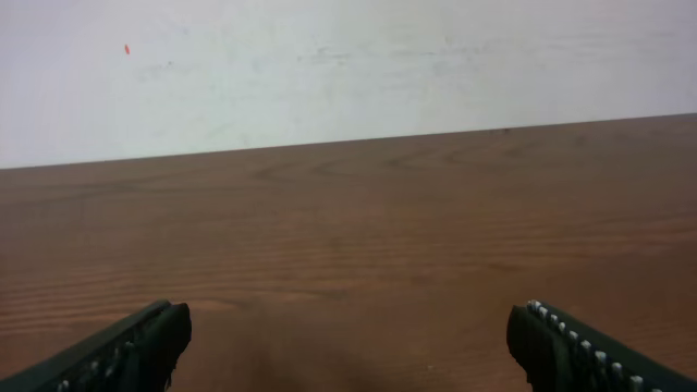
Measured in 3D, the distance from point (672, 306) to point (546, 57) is 46 centimeters.
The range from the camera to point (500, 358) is 26 centimeters.
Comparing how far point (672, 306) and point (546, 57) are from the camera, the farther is point (546, 57).
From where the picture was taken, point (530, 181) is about 49 centimeters away.
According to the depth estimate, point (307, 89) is 57 centimeters from the camera.
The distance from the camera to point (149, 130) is 56 centimeters.
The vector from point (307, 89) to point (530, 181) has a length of 36 centimeters.
